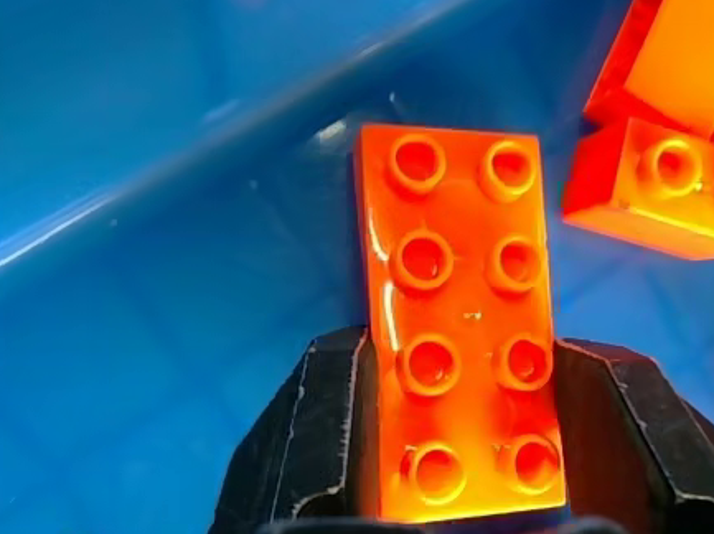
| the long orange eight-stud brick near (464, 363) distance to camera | 4.4 inches. |
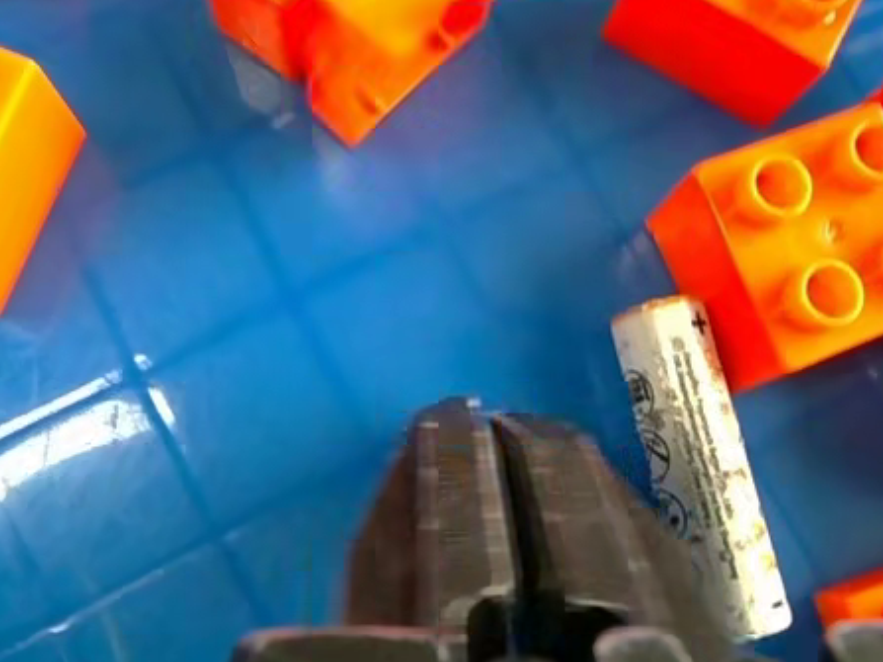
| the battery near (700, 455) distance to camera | 4.3 inches. |
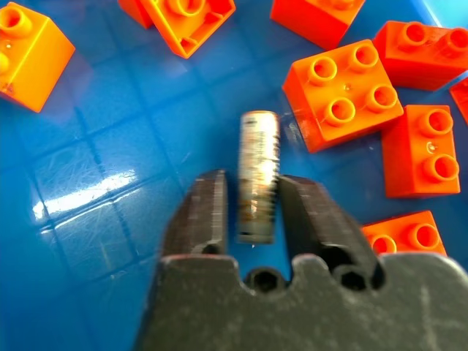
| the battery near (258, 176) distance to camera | 4.0 inches. |
